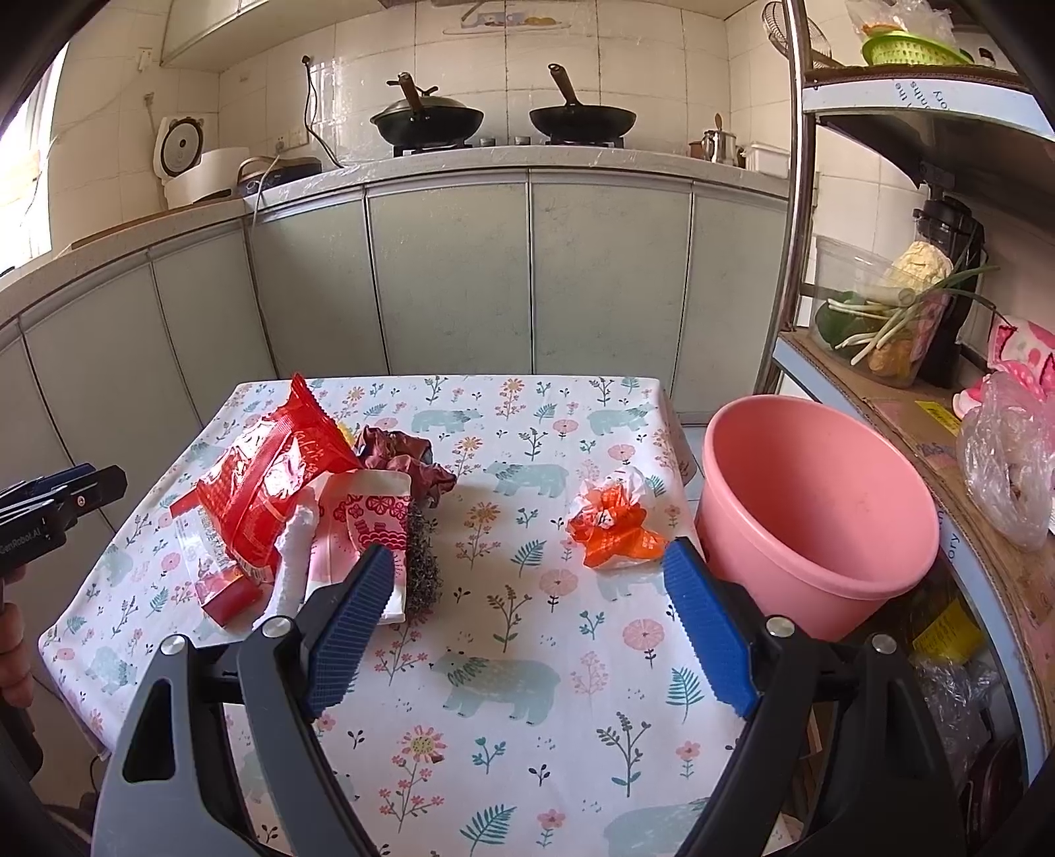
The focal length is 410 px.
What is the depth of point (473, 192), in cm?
81.2
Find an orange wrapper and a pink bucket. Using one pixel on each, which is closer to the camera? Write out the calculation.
Orange wrapper: pixel (610, 519), depth ≈ 22.6 cm
Pink bucket: pixel (815, 516), depth ≈ 35.0 cm
Compare the depths: 22.6 < 35.0
Answer: orange wrapper
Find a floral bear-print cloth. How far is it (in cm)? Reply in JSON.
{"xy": [547, 715], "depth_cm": 16.4}
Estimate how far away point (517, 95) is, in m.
1.07
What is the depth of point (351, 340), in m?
1.01
